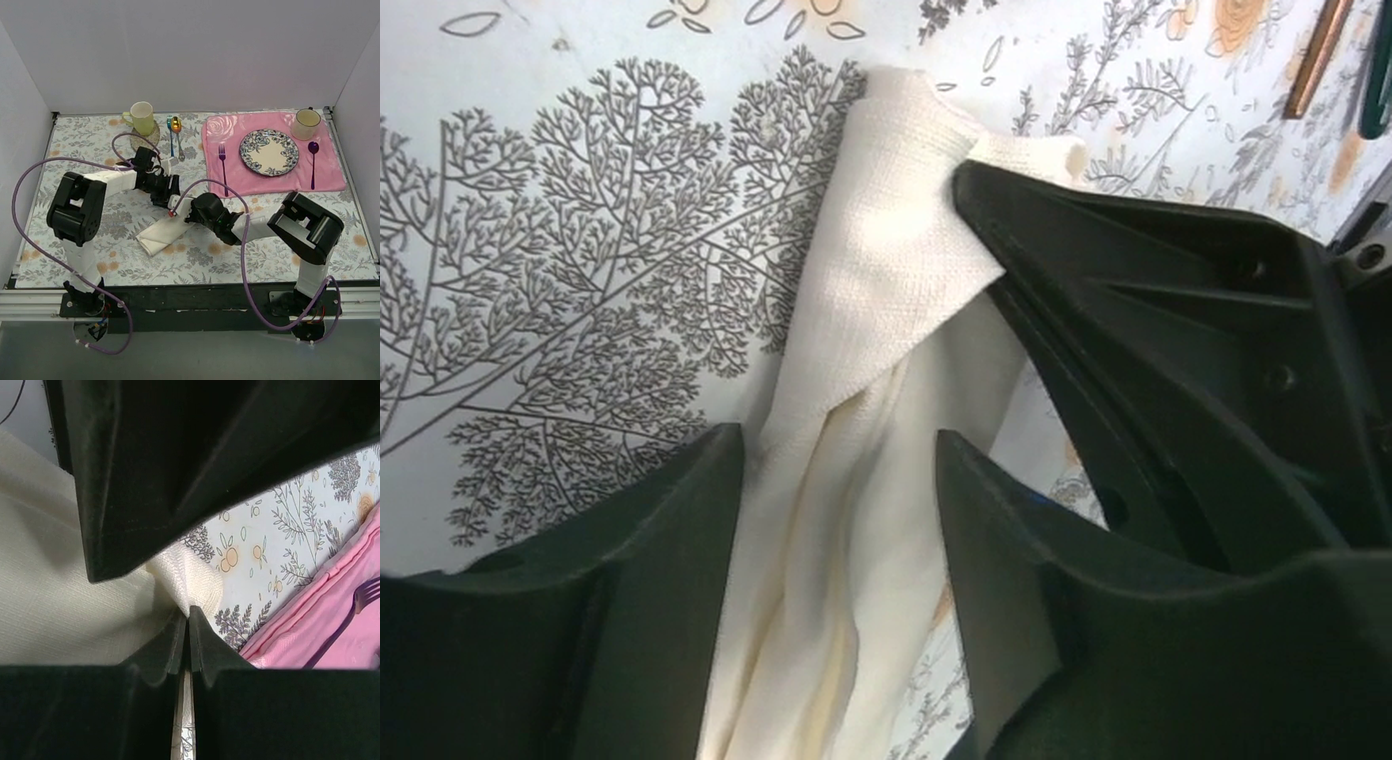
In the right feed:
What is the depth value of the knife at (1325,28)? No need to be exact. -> 0.28 meters
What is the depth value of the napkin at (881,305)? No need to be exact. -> 0.14 meters
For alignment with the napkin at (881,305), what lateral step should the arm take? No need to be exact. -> 0.01 meters to the right
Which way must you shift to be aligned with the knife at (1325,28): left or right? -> Right
